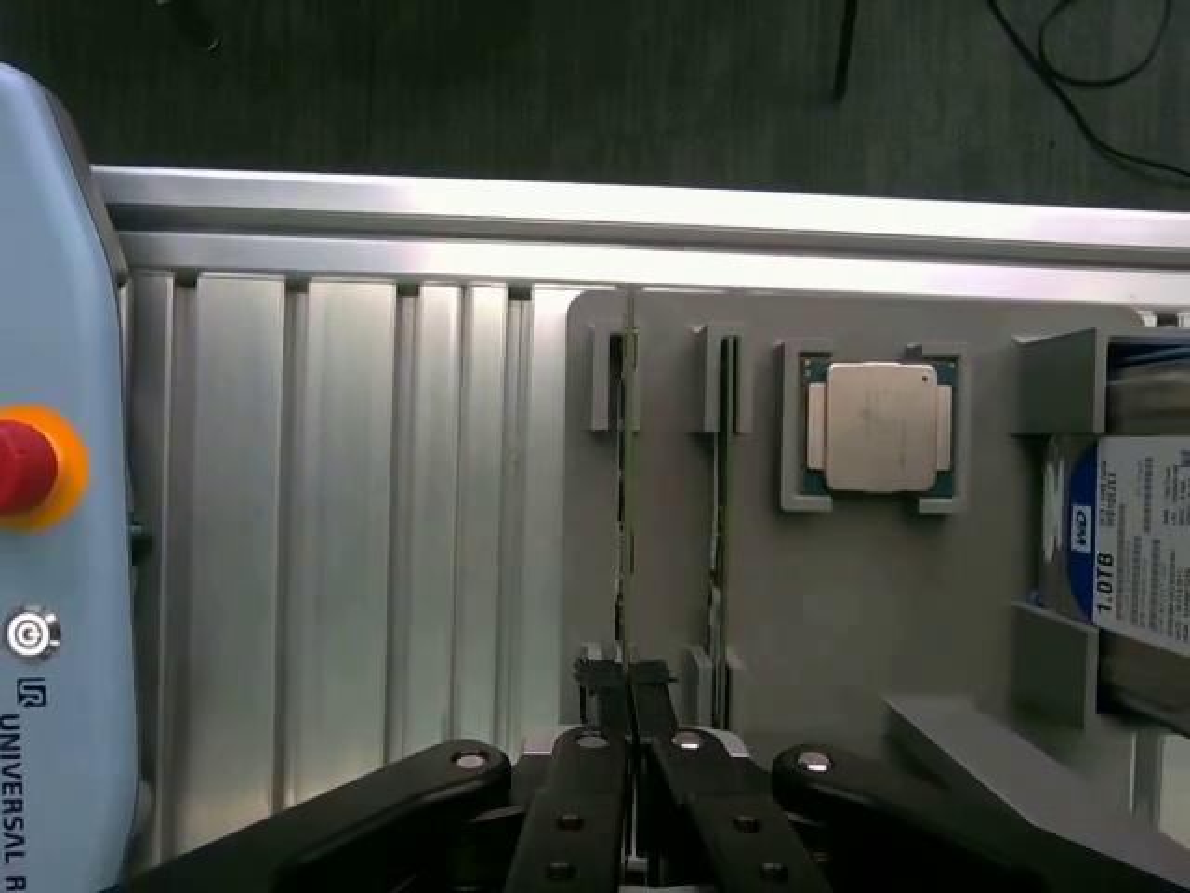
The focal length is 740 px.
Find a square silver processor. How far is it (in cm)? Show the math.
Position in the image: (878, 426)
Edges: (809, 427), (949, 427)
Apparent size = 949 - 809 = 140 px
Actual size ≈ 4.8 cm
Depth = focal length × actual size / apparent size = 740 × 4.8 / 140 = 25.4 cm
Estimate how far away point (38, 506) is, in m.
0.212
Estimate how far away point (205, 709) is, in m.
0.260
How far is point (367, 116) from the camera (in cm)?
107.6
